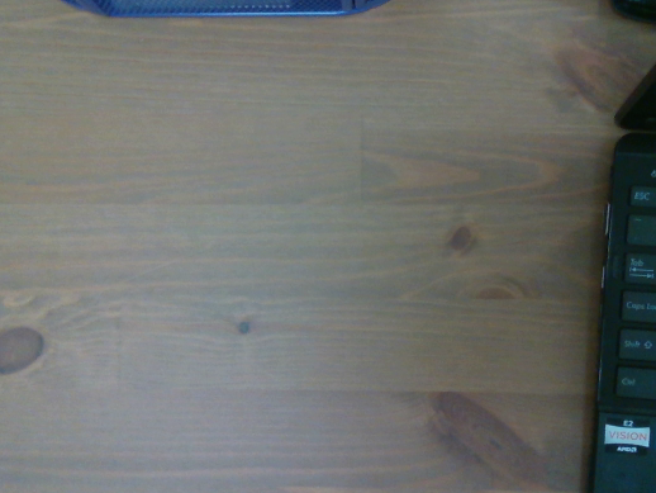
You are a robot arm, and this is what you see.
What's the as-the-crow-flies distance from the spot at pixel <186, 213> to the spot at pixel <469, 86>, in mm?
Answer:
About 158 millimetres, straight-line.
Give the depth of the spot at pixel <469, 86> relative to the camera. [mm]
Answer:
I'd say 388 millimetres.
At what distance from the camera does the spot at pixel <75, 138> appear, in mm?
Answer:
398 millimetres from the camera.
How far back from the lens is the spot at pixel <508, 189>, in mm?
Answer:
Around 385 millimetres.
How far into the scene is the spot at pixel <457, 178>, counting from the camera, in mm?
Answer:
It's about 386 millimetres away.
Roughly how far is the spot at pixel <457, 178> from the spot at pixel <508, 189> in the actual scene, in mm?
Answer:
Just about 26 millimetres.
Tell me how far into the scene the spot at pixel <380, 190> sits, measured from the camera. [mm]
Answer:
Estimated at 388 millimetres.
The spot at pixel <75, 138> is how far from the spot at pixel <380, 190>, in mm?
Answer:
About 160 millimetres apart.
